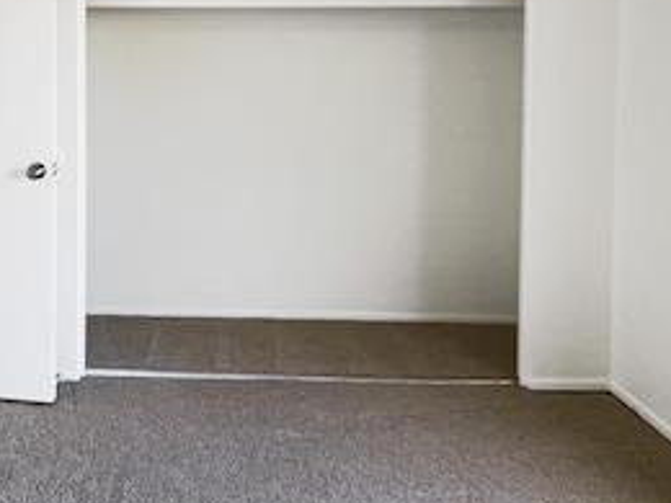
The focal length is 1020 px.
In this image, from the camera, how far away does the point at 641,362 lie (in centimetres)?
424

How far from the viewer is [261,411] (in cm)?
403

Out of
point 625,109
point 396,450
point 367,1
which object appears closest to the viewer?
point 396,450

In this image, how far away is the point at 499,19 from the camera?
18.7 ft

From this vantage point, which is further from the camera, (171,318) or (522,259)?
(171,318)

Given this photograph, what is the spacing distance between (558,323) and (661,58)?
1155 mm

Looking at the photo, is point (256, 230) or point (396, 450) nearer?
point (396, 450)

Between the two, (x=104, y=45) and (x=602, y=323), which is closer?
(x=602, y=323)

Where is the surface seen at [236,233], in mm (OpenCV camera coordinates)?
(-561, -101, 5723)

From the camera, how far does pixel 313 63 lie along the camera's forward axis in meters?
5.64

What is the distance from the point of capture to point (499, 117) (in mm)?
5767

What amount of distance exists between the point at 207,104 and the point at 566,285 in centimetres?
221

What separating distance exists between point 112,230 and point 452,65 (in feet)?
6.80

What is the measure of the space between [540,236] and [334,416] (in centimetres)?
119

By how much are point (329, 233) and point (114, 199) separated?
3.99 feet

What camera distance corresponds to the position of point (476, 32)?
5.70 metres

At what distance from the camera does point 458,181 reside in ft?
19.0

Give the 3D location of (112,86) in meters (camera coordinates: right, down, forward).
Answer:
(-1.24, -0.92, 5.58)

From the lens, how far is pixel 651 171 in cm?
412

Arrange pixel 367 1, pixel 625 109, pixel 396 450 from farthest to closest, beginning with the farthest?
pixel 367 1 → pixel 625 109 → pixel 396 450

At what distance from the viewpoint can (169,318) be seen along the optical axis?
18.5ft

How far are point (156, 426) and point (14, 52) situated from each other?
1.56 metres

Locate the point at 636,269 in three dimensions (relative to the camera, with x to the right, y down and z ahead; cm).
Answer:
(115, 7, 427)
